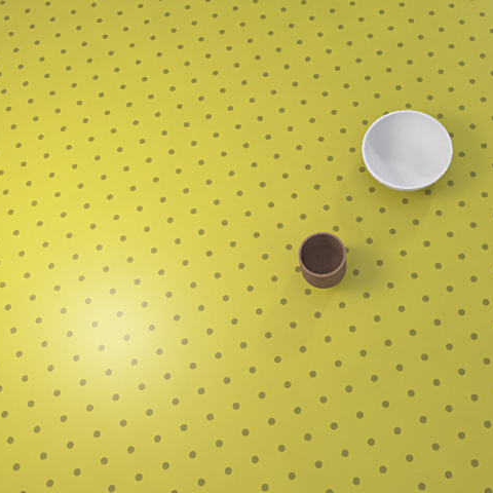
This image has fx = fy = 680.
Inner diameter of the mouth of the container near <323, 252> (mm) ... 55
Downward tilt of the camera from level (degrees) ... 67
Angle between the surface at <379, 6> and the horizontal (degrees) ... 0
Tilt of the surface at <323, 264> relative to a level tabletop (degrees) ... 0
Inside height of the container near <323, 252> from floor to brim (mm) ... 44
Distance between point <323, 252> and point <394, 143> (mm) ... 194
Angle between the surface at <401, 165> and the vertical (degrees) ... 90
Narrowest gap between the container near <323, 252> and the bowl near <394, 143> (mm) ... 102
